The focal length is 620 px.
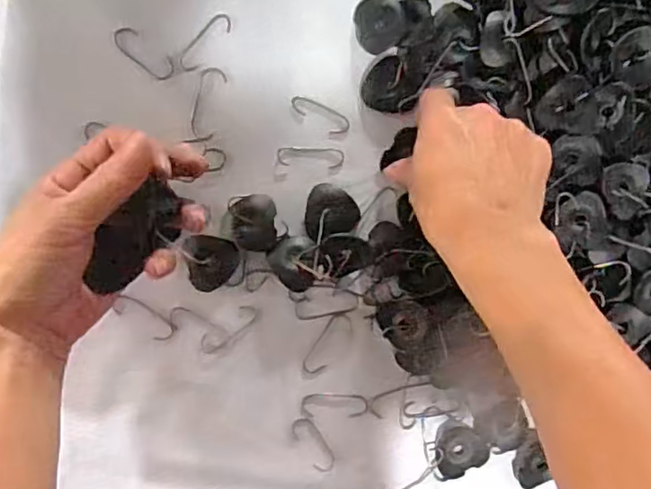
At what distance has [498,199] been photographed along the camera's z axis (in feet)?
0.998

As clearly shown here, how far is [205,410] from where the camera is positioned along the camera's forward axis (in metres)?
0.405

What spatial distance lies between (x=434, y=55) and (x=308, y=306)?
0.181 m

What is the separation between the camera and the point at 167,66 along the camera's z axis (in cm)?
38.6

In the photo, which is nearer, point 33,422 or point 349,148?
point 33,422

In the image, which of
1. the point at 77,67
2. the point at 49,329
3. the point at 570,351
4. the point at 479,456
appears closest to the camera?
the point at 570,351

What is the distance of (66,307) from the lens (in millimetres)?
299

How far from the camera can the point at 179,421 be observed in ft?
1.317

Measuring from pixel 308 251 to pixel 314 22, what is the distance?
0.479ft

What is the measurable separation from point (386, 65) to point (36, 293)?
24.6 centimetres

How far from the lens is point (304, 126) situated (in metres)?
0.400

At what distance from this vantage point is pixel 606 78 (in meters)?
0.379

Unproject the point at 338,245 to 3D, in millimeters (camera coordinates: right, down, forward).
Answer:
(8, 1, 393)

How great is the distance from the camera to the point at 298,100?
15.65 inches

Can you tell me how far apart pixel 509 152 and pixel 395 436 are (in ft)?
0.691

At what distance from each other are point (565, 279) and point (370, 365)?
16.4 cm

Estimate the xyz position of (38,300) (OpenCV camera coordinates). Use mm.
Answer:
(-132, 26, 285)

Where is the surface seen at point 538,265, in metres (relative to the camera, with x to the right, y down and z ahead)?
(0.099, 0.010, 0.288)

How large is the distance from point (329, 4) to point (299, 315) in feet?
0.662

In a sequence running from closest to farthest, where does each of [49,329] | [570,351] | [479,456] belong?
[570,351] → [49,329] → [479,456]

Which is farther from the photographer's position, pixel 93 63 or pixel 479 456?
pixel 479 456

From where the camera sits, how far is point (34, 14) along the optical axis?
14.81 inches
